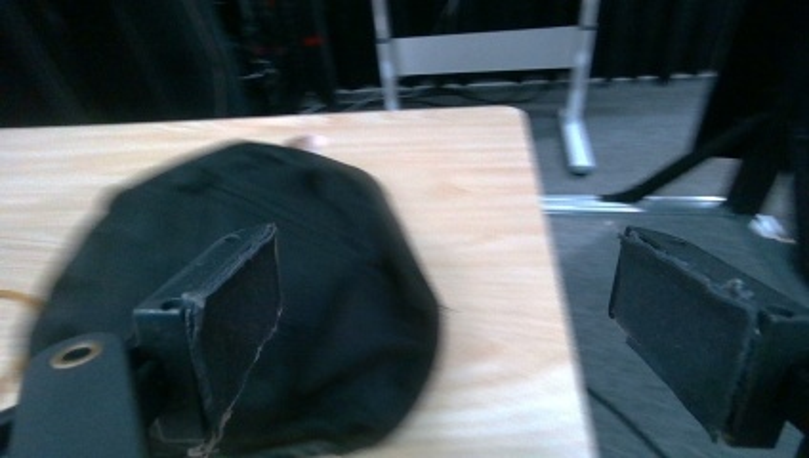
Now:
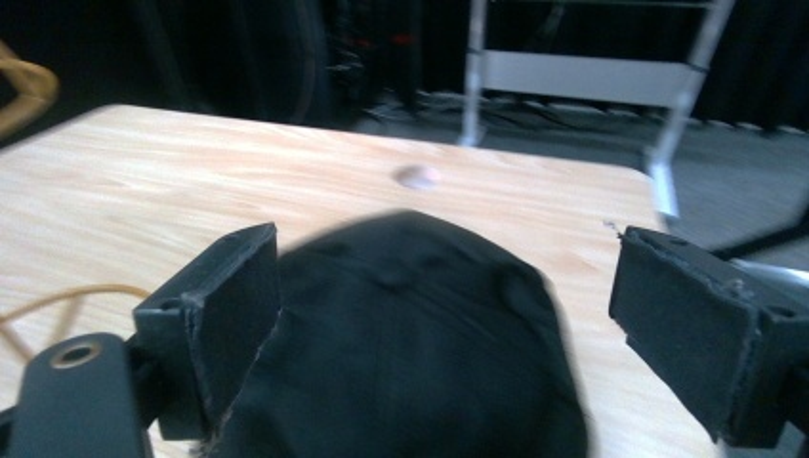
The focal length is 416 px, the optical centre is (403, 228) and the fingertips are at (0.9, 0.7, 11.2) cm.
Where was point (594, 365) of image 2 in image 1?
[459, 268]
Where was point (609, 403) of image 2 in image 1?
[469, 295]
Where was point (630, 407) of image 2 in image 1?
[491, 295]
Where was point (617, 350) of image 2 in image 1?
[481, 253]
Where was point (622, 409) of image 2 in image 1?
[482, 297]
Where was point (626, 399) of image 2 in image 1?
[487, 289]
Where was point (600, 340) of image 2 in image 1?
[466, 248]
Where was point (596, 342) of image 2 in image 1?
[462, 250]
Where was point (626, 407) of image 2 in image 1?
[487, 295]
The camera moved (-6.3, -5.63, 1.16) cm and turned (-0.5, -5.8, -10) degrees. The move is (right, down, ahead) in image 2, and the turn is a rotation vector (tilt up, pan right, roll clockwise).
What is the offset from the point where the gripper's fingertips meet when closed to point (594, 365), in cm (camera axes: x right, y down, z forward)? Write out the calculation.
Match in image 1: (459, 268)
Lens distortion: small
Corrected for the turn = (459, 268) rotated by (0.5, 5.8, 10) degrees = (495, 278)
Parallax in x = 495 - 594 = -99 px
Pixels from centre = 495 - 403 = 92 px
Depth = (focal length * move right - pixels from centre * move ahead) / parallax = (416 * (-6.3) - 92 * 1.16) / (-99) = (-2620.8 - 106.72) / (-99) = -2727.52 / (-99) = 27.6 cm
Right of the camera = (x - centre x) * depth / focal length = (594 - 403) * 27.6 / 416 = 12.7 cm
Down from the camera = (y - centre y) * depth / focal length = (365 - 228) * 27.6 / 416 = 9.1 cm
Offset = (right, down, depth) - fingertips = (12.7, 9.1, 27.6) - (0.9, 0.7, 11.2) = (11.8, 8.4, 16.4) cm
Would the fingertips close on that exact spot? no
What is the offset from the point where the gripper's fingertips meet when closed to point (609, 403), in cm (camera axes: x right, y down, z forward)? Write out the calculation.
Match in image 1: (469, 295)
Lens distortion: small
Corrected for the turn = (469, 295) rotated by (0.5, 5.8, 10) degrees = (500, 307)
Parallax in x = 500 - 609 = -109 px
Pixels from centre = 500 - 403 = 97 px
Depth = (focal length * move right - pixels from centre * move ahead) / parallax = (416 * (-6.3) - 97 * 1.16) / (-109) = (-2620.8 - 112.52) / (-109) = -2733.32 / (-109) = 25.1 cm
Right of the camera = (x - centre x) * depth / focal length = (609 - 403) * 25.1 / 416 = 12.4 cm
Down from the camera = (y - centre y) * depth / focal length = (403 - 228) * 25.1 / 416 = 10.6 cm
Offset = (right, down, depth) - fingertips = (12.4, 10.6, 25.1) - (0.9, 0.7, 11.2) = (11.5, 9.9, 13.9) cm
Would the fingertips close on that exact spot? no
